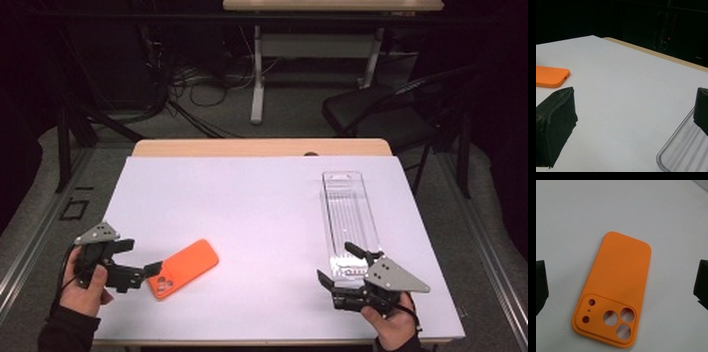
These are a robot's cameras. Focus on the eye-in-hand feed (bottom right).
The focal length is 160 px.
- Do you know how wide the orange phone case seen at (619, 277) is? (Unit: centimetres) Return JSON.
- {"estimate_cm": 7.4}
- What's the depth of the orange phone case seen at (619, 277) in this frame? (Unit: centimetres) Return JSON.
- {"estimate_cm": 20.2}
